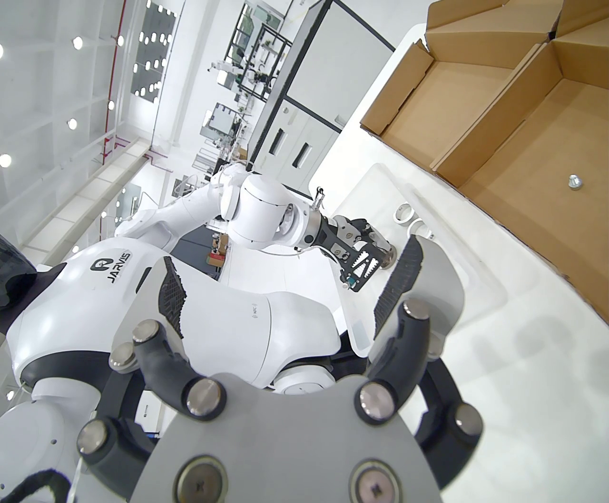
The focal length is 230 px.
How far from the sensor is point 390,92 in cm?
54.2

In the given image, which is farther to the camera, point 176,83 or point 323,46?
point 176,83

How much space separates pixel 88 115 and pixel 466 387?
6757mm

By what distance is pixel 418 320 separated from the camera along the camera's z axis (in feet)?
0.230

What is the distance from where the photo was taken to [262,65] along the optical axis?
345.4 centimetres

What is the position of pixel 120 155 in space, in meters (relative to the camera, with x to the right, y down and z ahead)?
(-4.053, -2.092, 5.339)

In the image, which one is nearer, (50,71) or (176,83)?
(50,71)

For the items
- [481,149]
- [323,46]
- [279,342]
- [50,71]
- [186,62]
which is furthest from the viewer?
[186,62]

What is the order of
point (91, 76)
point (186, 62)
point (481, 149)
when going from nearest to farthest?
point (481, 149) → point (91, 76) → point (186, 62)

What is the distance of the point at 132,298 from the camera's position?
0.373 metres

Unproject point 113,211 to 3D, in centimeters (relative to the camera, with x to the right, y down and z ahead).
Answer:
(-427.6, -77.7, 545.5)

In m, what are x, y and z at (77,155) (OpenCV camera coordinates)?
(-4.329, -1.816, 4.489)

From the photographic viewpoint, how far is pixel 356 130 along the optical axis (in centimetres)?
74.2

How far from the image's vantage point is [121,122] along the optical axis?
533.7 centimetres

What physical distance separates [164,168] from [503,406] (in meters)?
6.939

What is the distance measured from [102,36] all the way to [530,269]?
265.86 inches

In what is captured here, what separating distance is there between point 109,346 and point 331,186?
713 millimetres

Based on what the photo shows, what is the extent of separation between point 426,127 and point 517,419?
507 millimetres

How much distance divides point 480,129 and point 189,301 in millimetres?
579

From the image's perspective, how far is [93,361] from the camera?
325mm

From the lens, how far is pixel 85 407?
0.307 metres

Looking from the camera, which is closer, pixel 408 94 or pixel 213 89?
pixel 408 94

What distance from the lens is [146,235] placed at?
53.0cm
